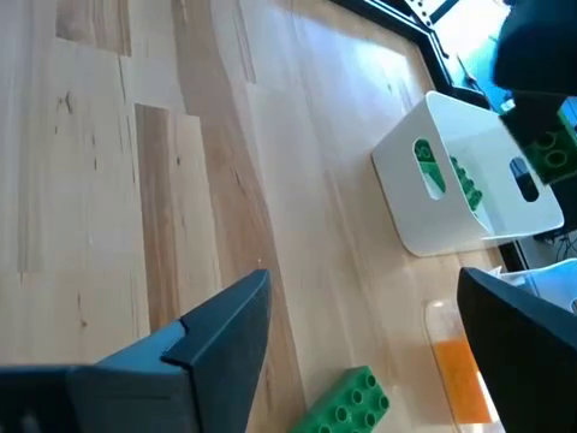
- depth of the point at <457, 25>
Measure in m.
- ~3.031 m.
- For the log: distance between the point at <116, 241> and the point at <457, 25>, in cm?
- ~353.8 cm.
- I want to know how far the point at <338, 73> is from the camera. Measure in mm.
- ~423 mm.
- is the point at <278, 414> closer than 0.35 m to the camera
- Yes.
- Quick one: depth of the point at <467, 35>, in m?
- ~2.989 m.
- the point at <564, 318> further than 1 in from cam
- Yes.
